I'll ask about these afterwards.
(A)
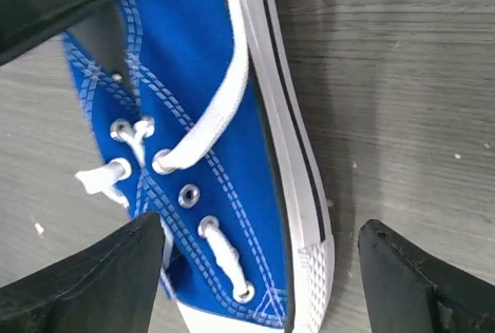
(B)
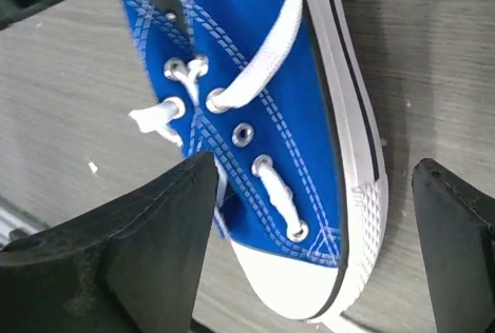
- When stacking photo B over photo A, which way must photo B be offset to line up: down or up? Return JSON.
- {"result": "down"}
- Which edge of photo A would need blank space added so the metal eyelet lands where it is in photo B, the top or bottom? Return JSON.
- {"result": "bottom"}
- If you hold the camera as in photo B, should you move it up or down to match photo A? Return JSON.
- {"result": "up"}
